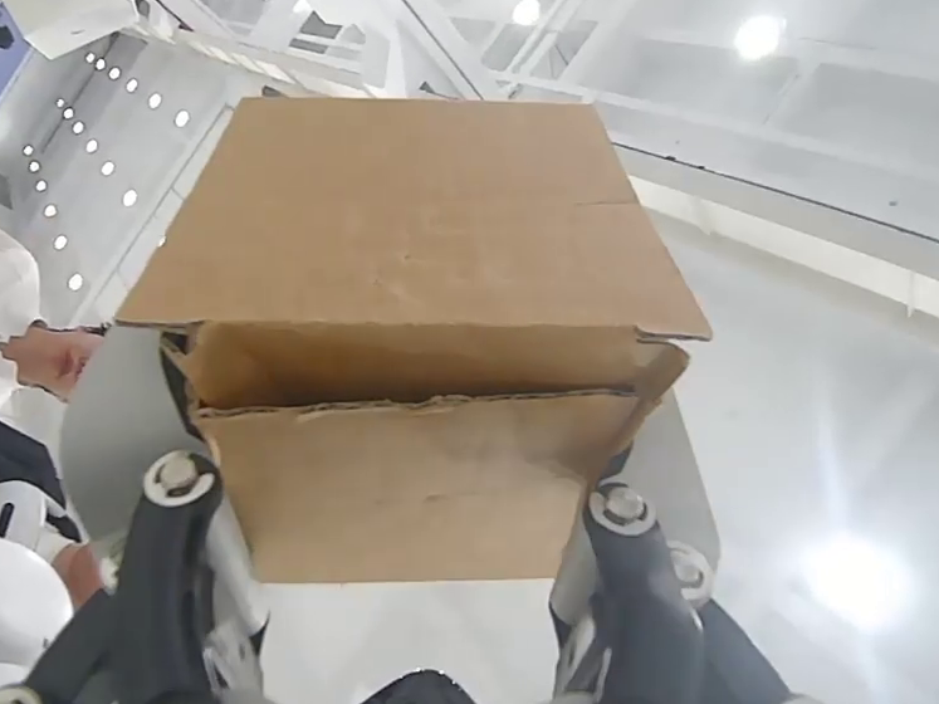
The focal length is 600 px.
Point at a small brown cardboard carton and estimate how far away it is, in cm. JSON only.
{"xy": [429, 312], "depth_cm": 8.4}
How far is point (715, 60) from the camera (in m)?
5.413
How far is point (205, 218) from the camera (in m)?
0.100
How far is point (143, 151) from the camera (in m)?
7.576
